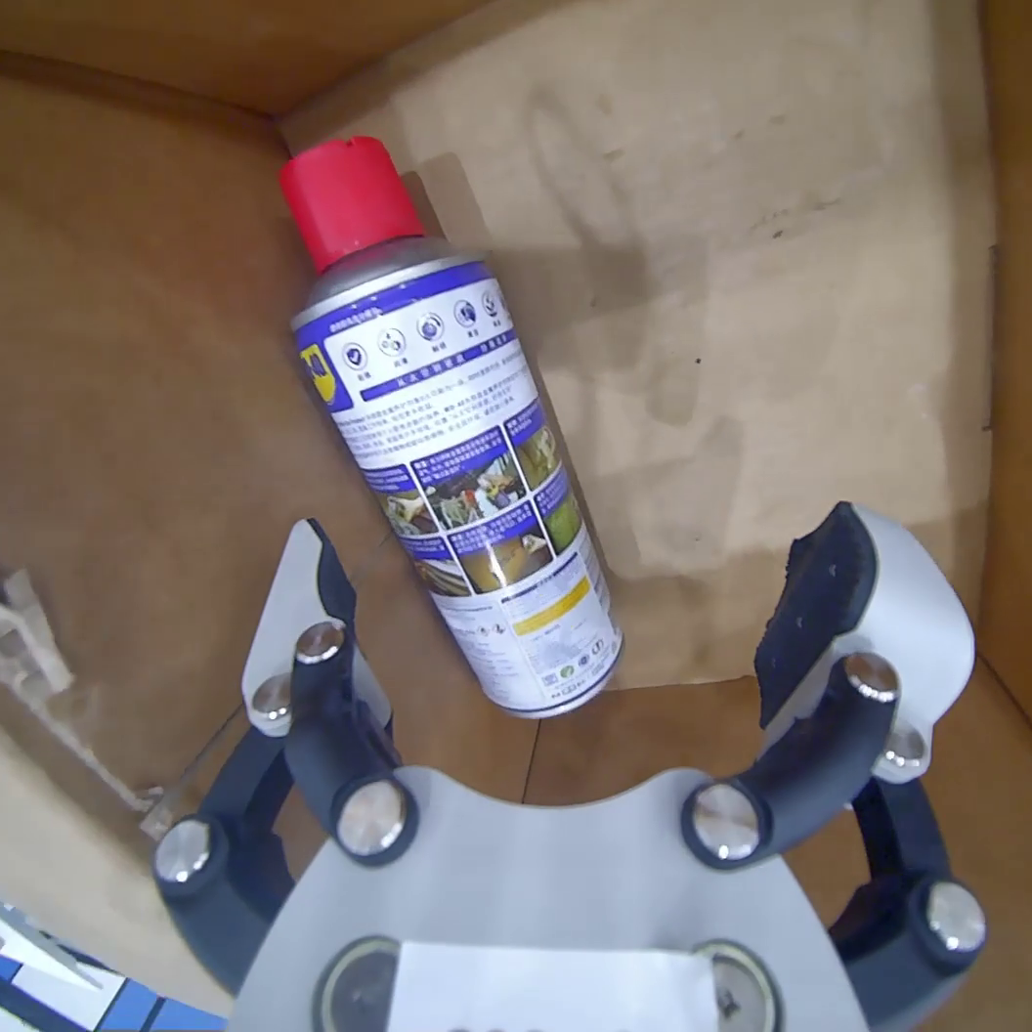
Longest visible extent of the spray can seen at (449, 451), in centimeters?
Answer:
close to 19 cm
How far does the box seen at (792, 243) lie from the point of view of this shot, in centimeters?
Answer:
It's about 15 cm away.
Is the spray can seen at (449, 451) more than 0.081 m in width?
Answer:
no
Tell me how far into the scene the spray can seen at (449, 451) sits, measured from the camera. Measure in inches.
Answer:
About 5 in from the camera.
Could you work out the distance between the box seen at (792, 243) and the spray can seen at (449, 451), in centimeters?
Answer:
My estimate is 13 cm.
